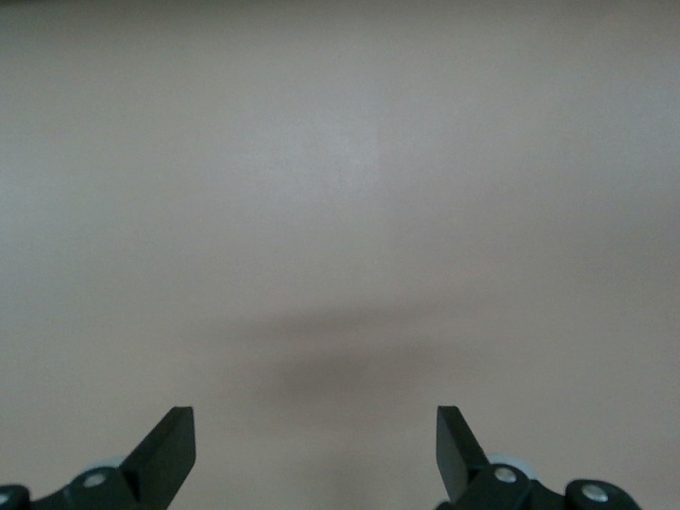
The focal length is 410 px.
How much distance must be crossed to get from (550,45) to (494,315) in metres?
0.408

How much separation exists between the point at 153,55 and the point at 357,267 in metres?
0.432

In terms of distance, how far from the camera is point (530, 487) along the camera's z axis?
0.105 metres

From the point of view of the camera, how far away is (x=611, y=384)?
0.645m

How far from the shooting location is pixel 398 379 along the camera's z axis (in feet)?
2.119

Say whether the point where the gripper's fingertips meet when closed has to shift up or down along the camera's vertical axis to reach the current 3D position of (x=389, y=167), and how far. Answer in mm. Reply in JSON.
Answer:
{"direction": "up", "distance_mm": 200}

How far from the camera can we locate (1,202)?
617 mm

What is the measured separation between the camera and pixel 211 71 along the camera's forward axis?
1.964 feet

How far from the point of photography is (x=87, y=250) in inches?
24.63

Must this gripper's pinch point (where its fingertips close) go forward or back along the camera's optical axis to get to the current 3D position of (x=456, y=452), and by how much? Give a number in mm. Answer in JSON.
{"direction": "back", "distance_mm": 40}

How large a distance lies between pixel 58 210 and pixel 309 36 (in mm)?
458

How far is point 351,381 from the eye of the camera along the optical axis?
25.34 inches

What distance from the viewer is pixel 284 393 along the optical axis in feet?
2.127

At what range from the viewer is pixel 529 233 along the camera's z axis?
0.625 meters

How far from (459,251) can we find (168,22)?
21.46 inches

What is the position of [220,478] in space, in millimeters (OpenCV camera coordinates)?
(-199, 356, 663)

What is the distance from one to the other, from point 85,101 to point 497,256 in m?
0.658

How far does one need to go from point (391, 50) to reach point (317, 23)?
0.375 ft

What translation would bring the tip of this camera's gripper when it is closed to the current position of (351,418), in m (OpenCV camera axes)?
(0.023, 0.188, 0.486)

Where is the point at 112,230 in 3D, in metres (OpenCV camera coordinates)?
(-0.352, -0.045, 0.623)

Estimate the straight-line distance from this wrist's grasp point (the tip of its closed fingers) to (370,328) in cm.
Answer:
47.6

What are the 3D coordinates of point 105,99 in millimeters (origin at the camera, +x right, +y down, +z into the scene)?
(-351, -237, 603)
